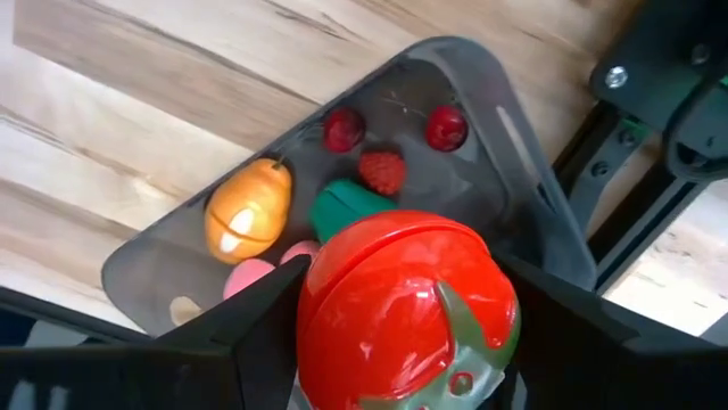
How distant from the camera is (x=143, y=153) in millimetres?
226

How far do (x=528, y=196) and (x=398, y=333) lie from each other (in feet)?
0.60

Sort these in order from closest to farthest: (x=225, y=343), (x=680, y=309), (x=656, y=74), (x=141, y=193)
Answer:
(x=225, y=343) < (x=656, y=74) < (x=141, y=193) < (x=680, y=309)

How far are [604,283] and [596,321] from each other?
210 millimetres

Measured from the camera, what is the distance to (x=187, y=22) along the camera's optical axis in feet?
0.64

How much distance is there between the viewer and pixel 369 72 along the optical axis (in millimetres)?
204

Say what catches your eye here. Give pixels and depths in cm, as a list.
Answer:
- red tomato [405, 302]: 7.3 cm

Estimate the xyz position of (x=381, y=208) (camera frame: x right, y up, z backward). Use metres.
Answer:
(0.006, -0.002, -0.201)

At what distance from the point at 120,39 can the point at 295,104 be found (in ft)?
0.32

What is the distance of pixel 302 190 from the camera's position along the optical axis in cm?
23.0

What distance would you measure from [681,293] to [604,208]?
102mm

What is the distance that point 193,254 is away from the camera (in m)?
0.23

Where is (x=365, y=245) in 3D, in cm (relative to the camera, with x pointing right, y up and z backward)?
(-0.1, -0.9, -8.0)

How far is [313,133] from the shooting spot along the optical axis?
0.711 feet

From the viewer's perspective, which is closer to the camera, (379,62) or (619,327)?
(619,327)

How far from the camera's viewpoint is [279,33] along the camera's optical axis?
19.6cm

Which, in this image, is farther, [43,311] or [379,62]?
[43,311]

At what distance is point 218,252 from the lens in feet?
0.69
